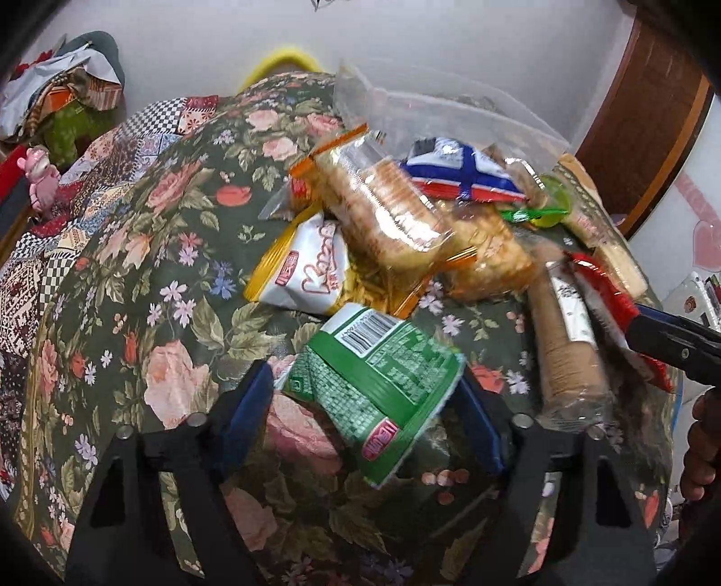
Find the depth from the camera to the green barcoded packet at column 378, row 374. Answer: roughly 96 millimetres
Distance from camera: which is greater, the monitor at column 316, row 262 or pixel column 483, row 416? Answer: There isn't a monitor in this view.
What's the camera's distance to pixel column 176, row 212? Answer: roughly 160 millimetres
